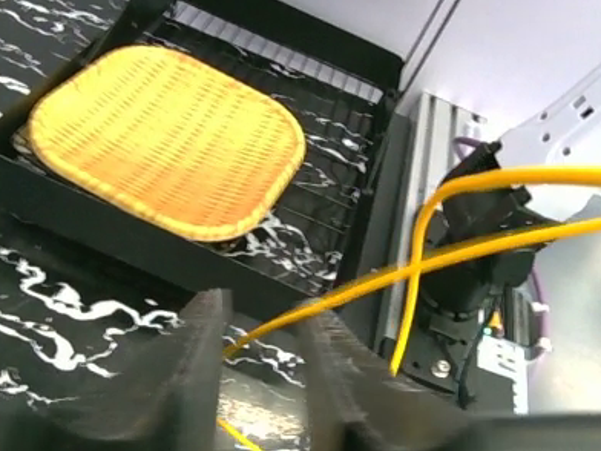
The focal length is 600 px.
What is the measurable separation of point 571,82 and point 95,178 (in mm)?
568

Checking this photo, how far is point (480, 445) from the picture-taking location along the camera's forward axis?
3.7 cm

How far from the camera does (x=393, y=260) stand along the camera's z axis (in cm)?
55.9

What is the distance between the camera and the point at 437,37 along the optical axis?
2.292 feet

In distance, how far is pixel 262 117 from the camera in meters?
0.552

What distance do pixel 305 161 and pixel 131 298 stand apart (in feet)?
0.803

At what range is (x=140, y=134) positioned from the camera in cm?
50.2

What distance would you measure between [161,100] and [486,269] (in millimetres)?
312

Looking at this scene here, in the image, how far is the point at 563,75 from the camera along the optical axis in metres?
0.718

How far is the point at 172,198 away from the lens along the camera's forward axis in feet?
1.500

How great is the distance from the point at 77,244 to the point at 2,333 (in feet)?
0.300

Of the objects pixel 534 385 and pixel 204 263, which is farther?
pixel 534 385

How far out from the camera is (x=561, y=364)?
544mm

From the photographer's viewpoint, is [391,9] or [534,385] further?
[391,9]

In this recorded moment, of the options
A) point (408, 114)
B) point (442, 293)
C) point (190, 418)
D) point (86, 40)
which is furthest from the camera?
point (408, 114)

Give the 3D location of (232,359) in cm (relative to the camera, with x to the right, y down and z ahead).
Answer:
(-5.1, 10.0, 44.1)

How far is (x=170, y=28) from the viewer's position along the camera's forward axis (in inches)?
26.89

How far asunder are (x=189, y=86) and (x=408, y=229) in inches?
9.76

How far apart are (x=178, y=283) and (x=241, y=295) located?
48 mm

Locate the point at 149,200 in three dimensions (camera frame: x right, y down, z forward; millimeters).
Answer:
(-112, -19, 439)

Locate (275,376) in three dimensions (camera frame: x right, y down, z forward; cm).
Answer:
(-1.9, 11.2, 44.3)

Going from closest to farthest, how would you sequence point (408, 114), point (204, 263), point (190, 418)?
point (190, 418)
point (204, 263)
point (408, 114)

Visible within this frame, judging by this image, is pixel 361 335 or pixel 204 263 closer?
pixel 204 263
